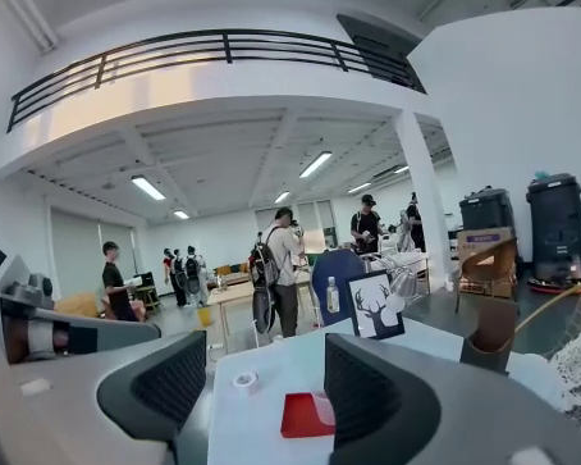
Input: Check whether the distance from the camera to the point at 303,416 exceeds 20 centimetres.
Output: yes
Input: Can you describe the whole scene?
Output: A gripper reaches over a pale table in a large white room with a railed upper level. The table holds a few items, including a roll of tape and a framed picture of a deer. Several people stand or sit further back, some wearing backpacks, near other tables and equipment.
Input: I'd like the distance from the camera to pixel 270,386. No need to be exact. Write numbers in words.
Output: thirty-eight centimetres
Input: Roughly how far is the point at 303,416 from pixel 270,386 in the actual scene? No need to be exact. Write numbers in words.
Output: thirteen centimetres
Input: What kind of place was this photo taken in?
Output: A large indoor workspace
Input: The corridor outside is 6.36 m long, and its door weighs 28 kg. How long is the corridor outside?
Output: 6.36 m
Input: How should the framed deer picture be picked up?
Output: Grip it firmly by the edges of its frame and keep it upright, without pressing on the picture.
